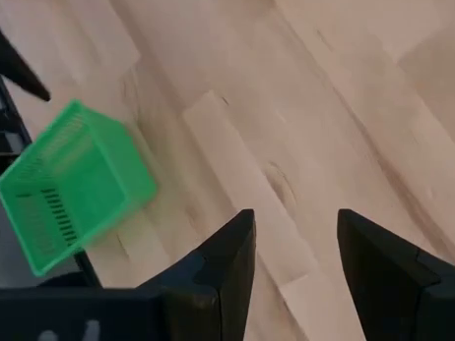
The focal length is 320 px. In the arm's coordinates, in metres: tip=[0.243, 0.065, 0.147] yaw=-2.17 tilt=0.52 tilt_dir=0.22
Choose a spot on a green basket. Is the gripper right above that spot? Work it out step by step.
Green basket: pixel (77, 183)
Spot straight below the gripper: (359, 187)
Error right in the image ≈ -0.313 m
Error up in the image ≈ -0.006 m
Image right, in the arm's axes = (cos(yaw), sin(yaw)) = (cos(-2.17), sin(-2.17)) = (-0.564, -0.826)
Image up, in the arm's axes = (-sin(yaw), cos(yaw)) = (0.826, -0.564)
Move = error right × image right + error up × image up = -0.313 × (-0.564, -0.826) + (-0.006) × (0.826, -0.564) = (0.172, 0.262) m
Goal = tip + move = (0.243, 0.065) + (0.172, 0.262) = (0.415, 0.327) m
Length of the move = √(0.172² + 0.262²) = 0.313 m
Lined up (within 0.02 m)? 0.313 ≥ 0.02, so no
